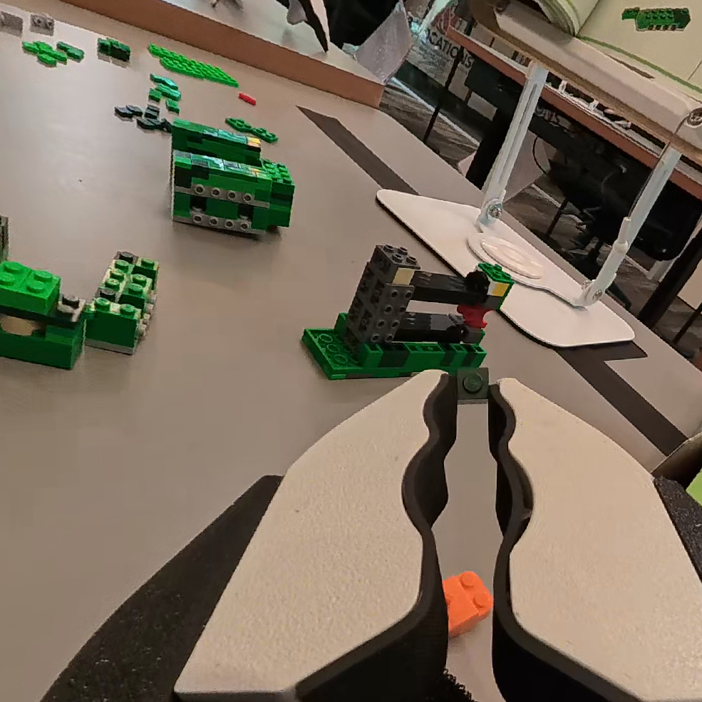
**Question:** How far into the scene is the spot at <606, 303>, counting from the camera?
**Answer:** approximately 0.54m

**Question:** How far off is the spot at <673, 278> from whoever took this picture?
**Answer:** approximately 1.80m

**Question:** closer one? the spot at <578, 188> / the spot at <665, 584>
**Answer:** the spot at <665, 584>

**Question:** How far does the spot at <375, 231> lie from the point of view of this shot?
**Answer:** approximately 0.45m

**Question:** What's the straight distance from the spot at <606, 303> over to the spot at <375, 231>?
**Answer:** approximately 0.25m

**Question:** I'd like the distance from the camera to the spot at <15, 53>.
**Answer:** approximately 0.47m

